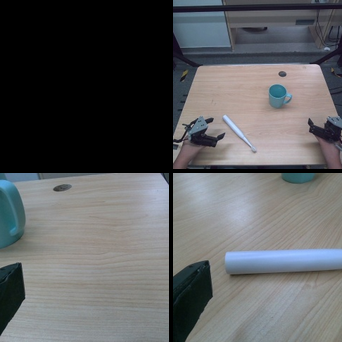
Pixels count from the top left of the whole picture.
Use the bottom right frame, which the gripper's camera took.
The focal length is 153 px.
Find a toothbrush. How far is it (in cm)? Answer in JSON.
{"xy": [289, 260], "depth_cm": 16.8}
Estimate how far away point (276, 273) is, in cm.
17.9
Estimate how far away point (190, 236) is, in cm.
22.8
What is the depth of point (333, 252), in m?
0.170
